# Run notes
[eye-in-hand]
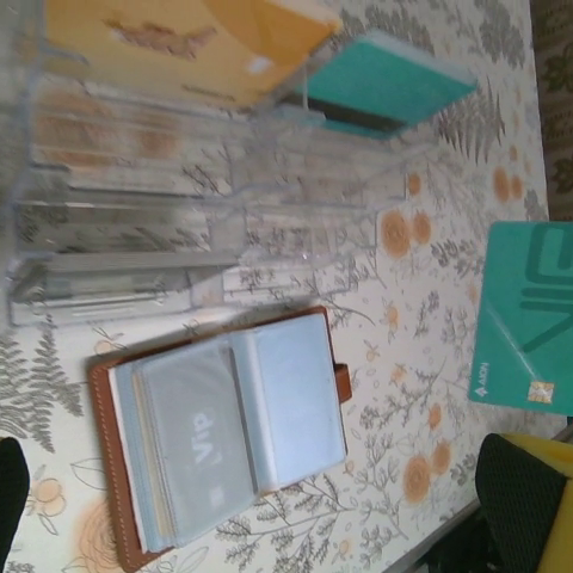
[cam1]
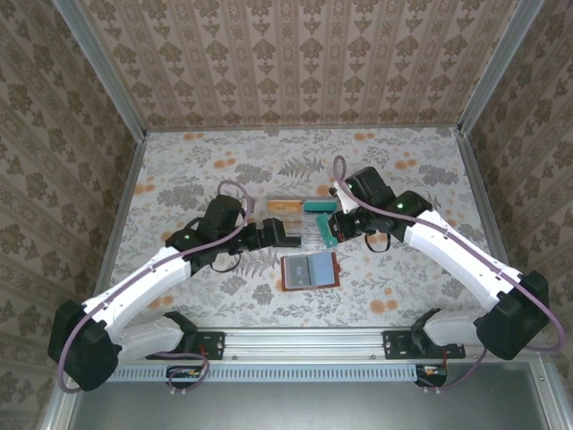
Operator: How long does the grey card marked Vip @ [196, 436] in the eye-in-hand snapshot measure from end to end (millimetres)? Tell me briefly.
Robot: Probably 91 millimetres.
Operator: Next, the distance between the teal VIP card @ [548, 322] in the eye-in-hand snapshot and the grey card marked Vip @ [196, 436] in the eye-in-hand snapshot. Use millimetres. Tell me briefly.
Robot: approx 166 millimetres
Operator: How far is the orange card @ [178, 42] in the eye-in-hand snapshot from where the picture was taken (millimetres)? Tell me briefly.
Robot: I'd estimate 146 millimetres.
